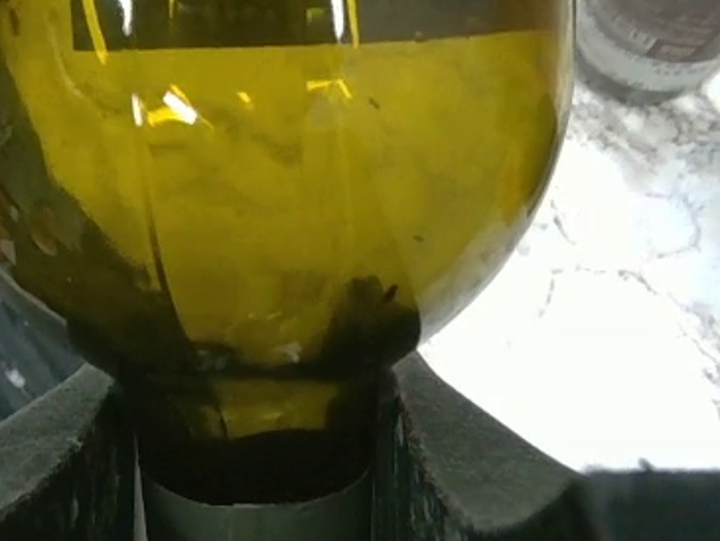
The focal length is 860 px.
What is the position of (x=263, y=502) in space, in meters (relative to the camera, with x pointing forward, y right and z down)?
(0.105, -0.012, 0.028)

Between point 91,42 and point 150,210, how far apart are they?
0.051ft

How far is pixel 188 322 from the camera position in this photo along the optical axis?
0.082 metres

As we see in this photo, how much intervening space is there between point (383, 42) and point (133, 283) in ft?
0.105

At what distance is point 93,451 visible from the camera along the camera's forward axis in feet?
0.286

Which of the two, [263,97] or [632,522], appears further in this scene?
[263,97]

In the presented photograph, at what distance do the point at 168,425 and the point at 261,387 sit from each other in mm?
15

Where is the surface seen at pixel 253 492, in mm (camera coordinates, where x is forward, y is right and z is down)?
(104, -13, 26)

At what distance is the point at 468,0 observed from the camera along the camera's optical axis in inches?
3.19

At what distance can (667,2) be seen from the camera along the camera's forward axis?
0.856ft

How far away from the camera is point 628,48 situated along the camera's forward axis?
318 mm

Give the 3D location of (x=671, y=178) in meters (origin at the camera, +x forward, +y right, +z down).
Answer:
(0.399, 0.141, -0.042)

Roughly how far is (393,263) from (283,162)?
1.5cm

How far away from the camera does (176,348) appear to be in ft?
0.277

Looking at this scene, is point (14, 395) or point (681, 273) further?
point (14, 395)

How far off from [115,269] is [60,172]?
1.0 centimetres

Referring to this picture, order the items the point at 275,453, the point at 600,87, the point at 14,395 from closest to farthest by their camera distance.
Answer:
the point at 275,453 → the point at 600,87 → the point at 14,395

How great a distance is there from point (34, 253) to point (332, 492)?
0.048 metres

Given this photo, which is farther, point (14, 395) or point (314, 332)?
point (14, 395)

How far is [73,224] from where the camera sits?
0.257 ft

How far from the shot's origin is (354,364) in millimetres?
93

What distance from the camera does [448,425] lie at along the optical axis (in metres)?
0.093

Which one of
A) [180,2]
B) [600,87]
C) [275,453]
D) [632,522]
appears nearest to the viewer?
[632,522]
